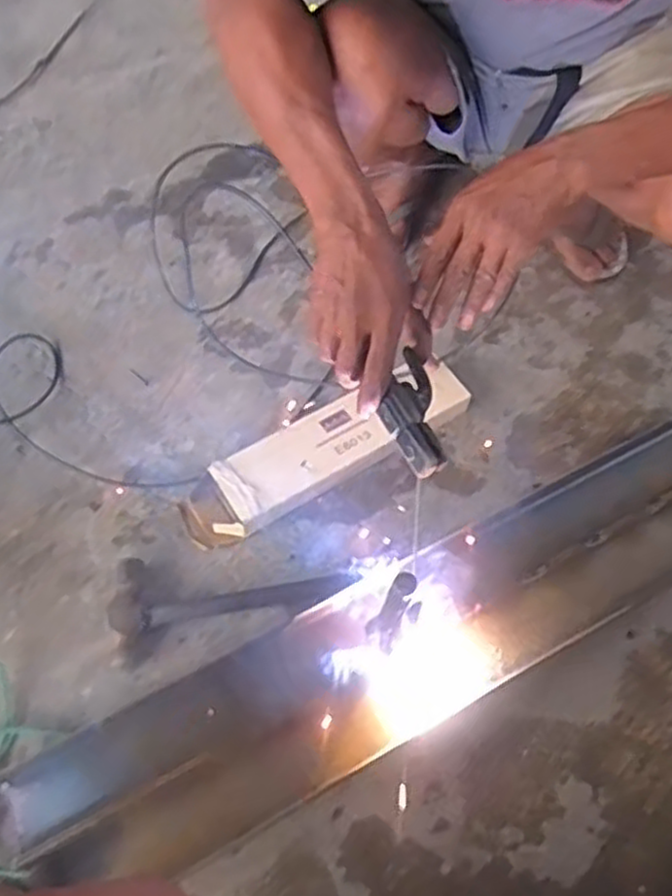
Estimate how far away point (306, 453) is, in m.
0.854
